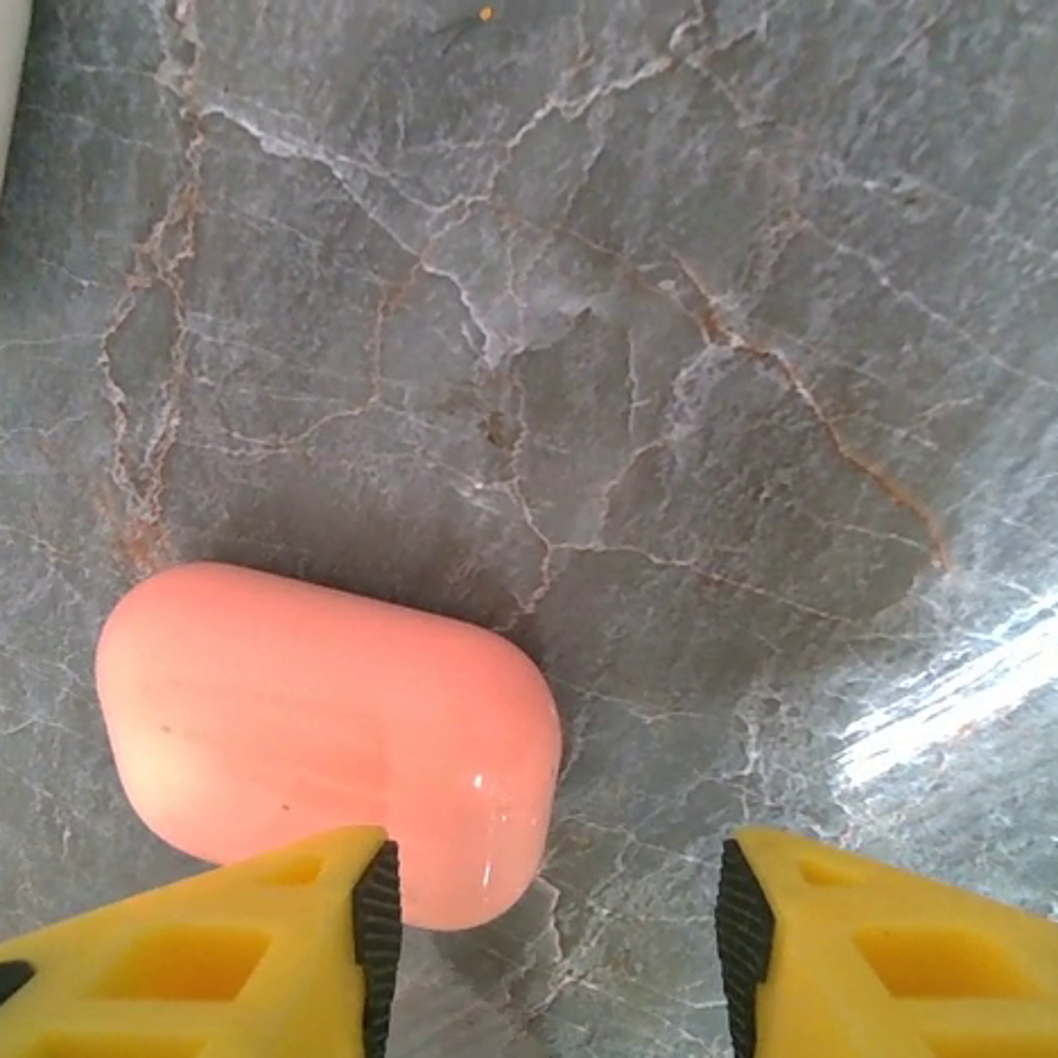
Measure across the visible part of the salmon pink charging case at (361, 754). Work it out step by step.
Actual span ≈ 5.8 cm
Endpoints: (97, 689), (549, 801)
Span in pixels = √((549 - 97)² + (801 - 689)²) = 466 px
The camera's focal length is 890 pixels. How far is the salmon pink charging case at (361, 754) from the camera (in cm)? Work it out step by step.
Depth = focal length · actual span / span in pixels = 890 · 5.8 / 466 = 11.1 cm
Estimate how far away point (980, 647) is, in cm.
9.7
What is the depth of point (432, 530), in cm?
10.8
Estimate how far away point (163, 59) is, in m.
0.089
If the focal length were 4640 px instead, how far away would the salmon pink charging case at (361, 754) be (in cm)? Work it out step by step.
Depth = focal length · actual span / span in pixels = 4640 · 5.8 / 466 = 57.8 cm
